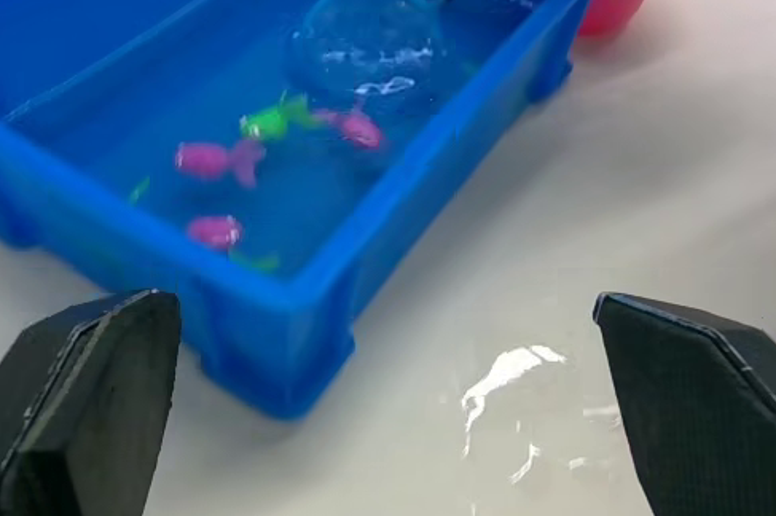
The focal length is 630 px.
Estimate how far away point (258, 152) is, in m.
0.281
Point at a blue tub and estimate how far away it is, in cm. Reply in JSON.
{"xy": [19, 101], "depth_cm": 27.4}
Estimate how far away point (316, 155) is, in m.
0.287
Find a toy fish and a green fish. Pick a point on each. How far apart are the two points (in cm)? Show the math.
Toy fish: at (199, 160), depth ~ 26.9 cm
Green fish: at (270, 125), depth ~ 28.7 cm
Offset across the image ~ 3.5 cm
Depth offset = 28.7 - 26.9 = 1.8 cm
Distance = sqrt(offset across the image**2 + depth offset**2) = sqrt(3.5**2 + 1.8**2) = 3.9 cm
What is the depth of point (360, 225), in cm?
18.9
